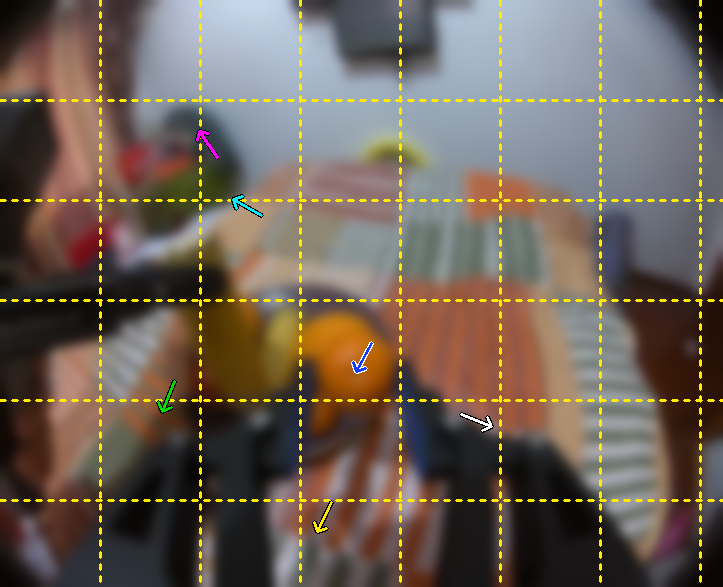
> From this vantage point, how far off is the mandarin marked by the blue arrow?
about 0.103 metres
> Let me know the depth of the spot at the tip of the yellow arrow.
about 0.134 metres
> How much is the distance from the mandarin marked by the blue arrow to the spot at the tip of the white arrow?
about 0.133 metres
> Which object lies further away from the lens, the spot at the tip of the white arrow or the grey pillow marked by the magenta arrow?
the grey pillow marked by the magenta arrow
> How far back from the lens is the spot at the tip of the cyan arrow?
about 1.582 metres
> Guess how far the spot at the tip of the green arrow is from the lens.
about 0.201 metres
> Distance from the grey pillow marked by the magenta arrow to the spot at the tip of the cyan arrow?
about 0.523 metres
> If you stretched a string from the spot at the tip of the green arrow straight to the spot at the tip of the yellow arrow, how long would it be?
about 0.175 metres
